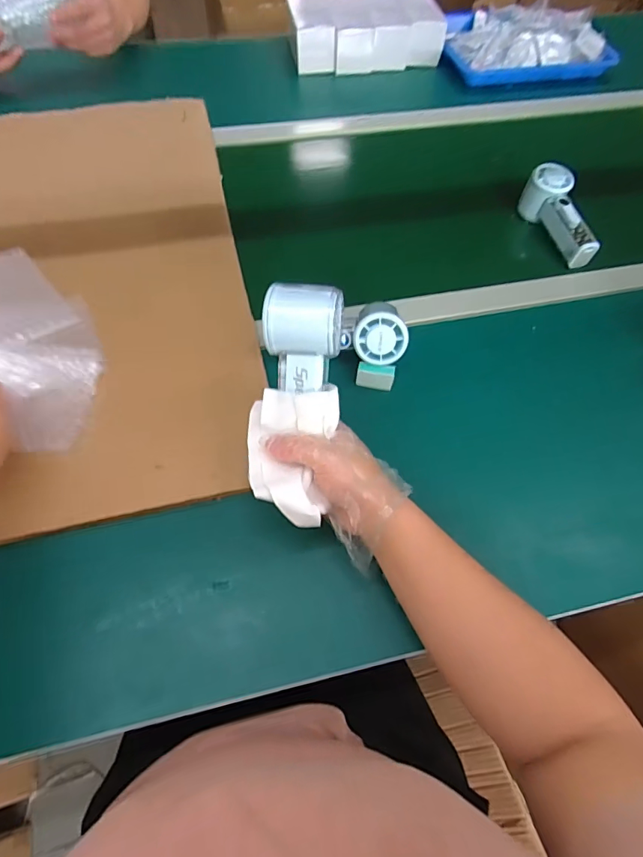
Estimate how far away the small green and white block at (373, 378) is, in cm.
50.7
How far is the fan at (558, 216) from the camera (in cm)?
63.2
